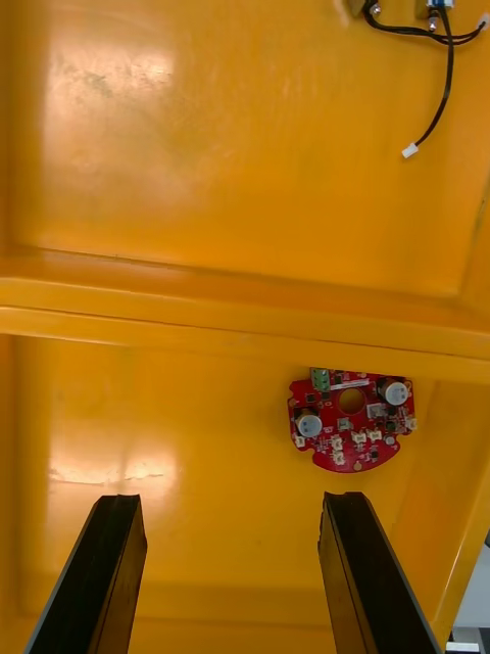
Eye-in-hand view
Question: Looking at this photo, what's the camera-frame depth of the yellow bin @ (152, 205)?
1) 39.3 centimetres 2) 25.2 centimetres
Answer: 2) 25.2 centimetres

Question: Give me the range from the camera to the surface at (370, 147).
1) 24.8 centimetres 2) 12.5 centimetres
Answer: 1) 24.8 centimetres

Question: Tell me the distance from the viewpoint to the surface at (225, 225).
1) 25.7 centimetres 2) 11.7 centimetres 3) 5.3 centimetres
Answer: 1) 25.7 centimetres

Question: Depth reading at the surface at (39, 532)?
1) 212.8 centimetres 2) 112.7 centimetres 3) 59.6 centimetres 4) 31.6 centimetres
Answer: 4) 31.6 centimetres

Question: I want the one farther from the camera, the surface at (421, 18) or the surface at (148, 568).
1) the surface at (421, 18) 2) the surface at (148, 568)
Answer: 2) the surface at (148, 568)

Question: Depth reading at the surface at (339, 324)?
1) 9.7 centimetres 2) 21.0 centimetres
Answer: 2) 21.0 centimetres

